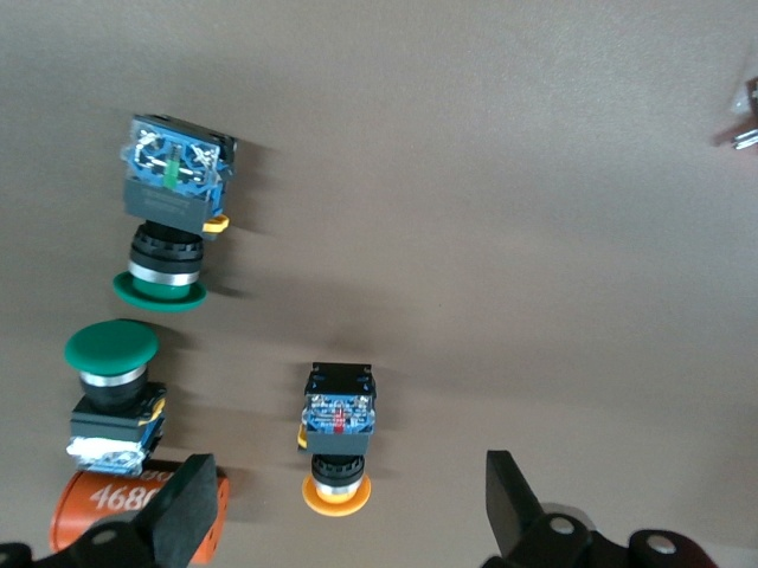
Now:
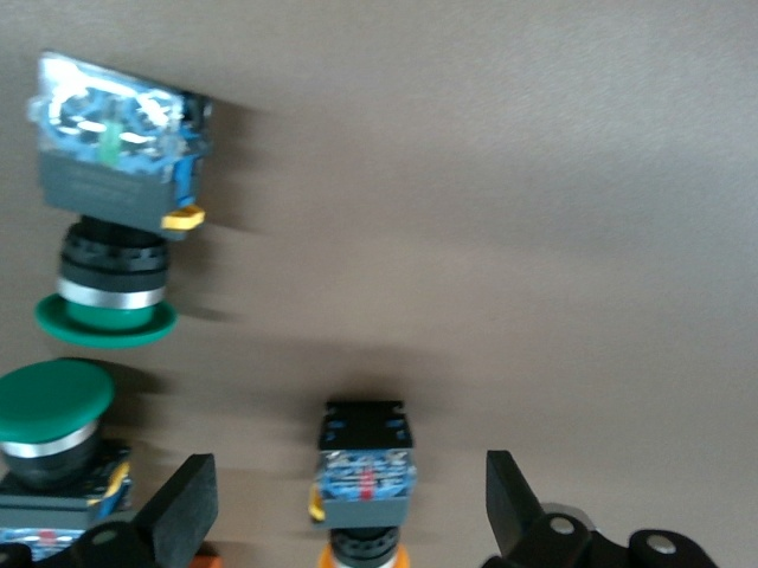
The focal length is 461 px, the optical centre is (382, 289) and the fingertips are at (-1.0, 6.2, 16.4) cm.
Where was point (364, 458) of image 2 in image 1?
[338, 401]
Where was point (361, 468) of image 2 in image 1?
[335, 408]
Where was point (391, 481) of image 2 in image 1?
[356, 419]
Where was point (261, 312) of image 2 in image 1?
[266, 292]
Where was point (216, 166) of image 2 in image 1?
[238, 186]
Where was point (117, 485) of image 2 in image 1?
[157, 414]
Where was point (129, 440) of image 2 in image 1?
[166, 383]
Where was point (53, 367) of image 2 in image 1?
[114, 325]
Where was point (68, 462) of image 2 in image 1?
[125, 392]
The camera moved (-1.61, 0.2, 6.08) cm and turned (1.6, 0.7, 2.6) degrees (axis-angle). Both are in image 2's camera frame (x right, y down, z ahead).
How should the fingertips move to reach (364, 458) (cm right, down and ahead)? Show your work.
Match in image 1: (338, 401)
Lens distortion: small
With the camera's turn undone = (338, 401) rotated by (-1.6, -0.7, -2.6) degrees = (337, 417)
Parallax in y = 417 − 458 = -41 px
Pixels from centre = 417 − 289 = 128 px
Depth = (focal length × move down − pixels from centre × move ahead) / parallax = (461 × 0.2 − 128 × 6.08) / (-41) = (92.2 − 778.24) / (-41) = -686.04 / (-41) = 16.7 cm
Right of the camera = (x − centre x) × depth / focal length = (364 − 382) × 16.7 / 461 = -0.7 cm
Down from the camera = (y − centre y) × depth / focal length = (458 − 289) × 16.7 / 461 = 6.1 cm
Offset = (right, down, depth) − fingertips = (-0.7, 6.1, 16.7) − (-1.0, 6.2, 16.4) = (0.3, -0.1, 0.3) cm
Between the fingers? yes
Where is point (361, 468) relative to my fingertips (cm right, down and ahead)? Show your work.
Match in image 1: (335, 408)
Lens distortion: small
With the camera's turn undone = (335, 408) rotated by (-1.6, -0.7, -2.6) degrees = (335, 424)
Parallax in y = 424 − 468 = -44 px
Pixels from centre = 424 − 289 = 135 px
Depth = (focal length × move down − pixels from centre × move ahead) / parallax = (461 × 0.2 − 135 × 6.08) / (-44) = (92.2 − 820.8) / (-44) = -728.6 / (-44) = 16.6 cm
Right of the camera = (x − centre x) × depth / focal length = (361 − 382) × 16.6 / 461 = -0.8 cm
Down from the camera = (y − centre y) × depth / focal length = (468 − 289) × 16.6 / 461 = 6.4 cm
Offset = (right, down, depth) − fingertips = (-0.8, 6.4, 16.6) − (-1.0, 6.2, 16.4) = (0.2, 0.2, 0.2) cm
Between the fingers? yes
